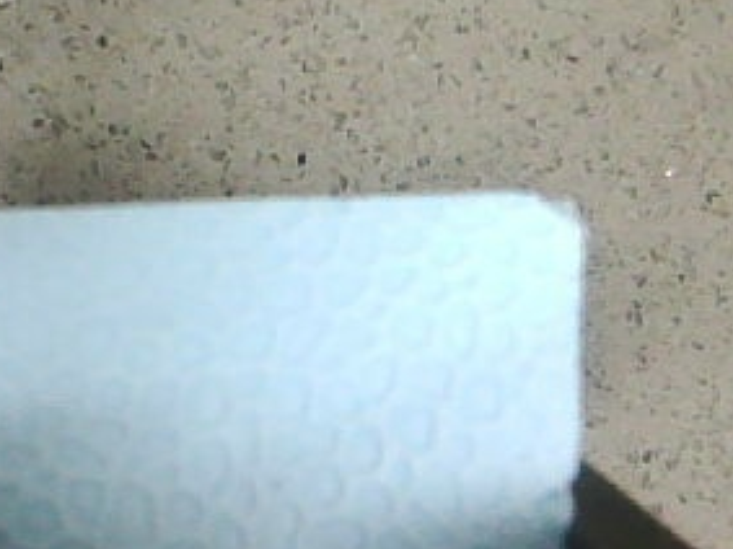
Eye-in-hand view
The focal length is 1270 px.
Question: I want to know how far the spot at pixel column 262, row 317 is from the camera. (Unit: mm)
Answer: 99 mm from the camera.

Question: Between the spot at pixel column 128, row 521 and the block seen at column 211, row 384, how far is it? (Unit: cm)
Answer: About 1.2 cm.

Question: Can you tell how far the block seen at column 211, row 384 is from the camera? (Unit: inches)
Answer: Around 3.9 in.

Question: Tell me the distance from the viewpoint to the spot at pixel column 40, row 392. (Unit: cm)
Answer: About 9.6 cm.

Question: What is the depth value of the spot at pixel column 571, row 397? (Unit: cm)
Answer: It's 10.5 cm away.

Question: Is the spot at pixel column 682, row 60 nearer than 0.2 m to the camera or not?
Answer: No

